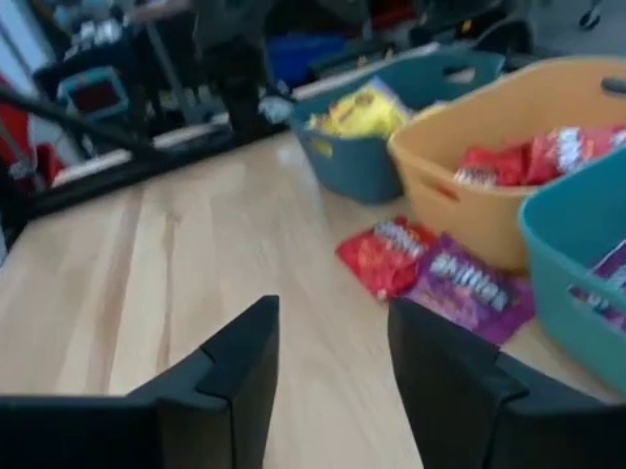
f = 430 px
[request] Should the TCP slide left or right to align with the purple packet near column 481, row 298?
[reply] right
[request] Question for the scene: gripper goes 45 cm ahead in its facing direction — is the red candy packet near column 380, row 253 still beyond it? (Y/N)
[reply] N
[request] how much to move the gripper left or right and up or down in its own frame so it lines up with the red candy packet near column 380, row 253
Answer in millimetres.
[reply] right 55 mm, then down 76 mm
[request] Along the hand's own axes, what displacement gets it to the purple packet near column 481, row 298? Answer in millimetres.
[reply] right 109 mm, then down 79 mm, then forward 149 mm
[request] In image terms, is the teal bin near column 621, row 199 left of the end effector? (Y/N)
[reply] N
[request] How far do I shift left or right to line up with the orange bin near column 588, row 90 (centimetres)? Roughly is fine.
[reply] right 24 cm
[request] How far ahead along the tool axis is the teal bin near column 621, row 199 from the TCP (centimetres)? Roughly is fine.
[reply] about 16 cm
